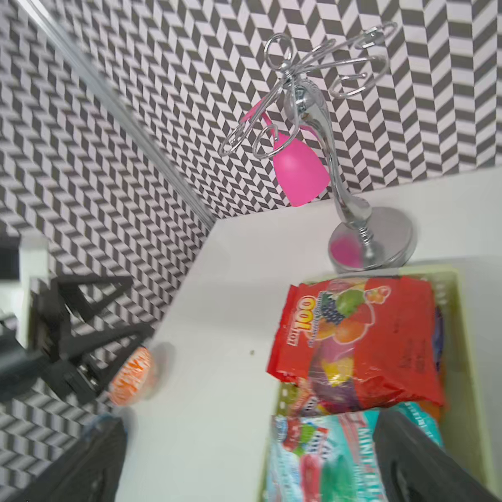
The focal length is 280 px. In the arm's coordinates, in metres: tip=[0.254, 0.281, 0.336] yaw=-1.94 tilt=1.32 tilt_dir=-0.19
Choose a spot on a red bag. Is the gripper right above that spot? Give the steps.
Red bag: pixel (352, 346)
Spot straight below the gripper: below the picture
Offset right in the picture ~ 0.014 m
Offset up in the picture ~ 0.127 m
Picture right, in the arm's axes = (cos(yaw), sin(yaw)) = (cos(-1.94), sin(-1.94)) = (-0.361, -0.933)
Picture up, in the arm's axes = (-sin(yaw), cos(yaw)) = (0.933, -0.361)
Move = offset right * picture right + offset up * picture up = 0.014 * (-0.361, -0.933) + 0.127 * (0.933, -0.361) = (0.113, -0.059) m
Goal = tip + move = (0.254, 0.281) + (0.113, -0.059) = (0.367, 0.222) m
Length of the move = sqrt(0.113**2 + (-0.059)**2) = 0.127 m
Lined up (within 0.02 m)? 0.127 >= 0.02, so no
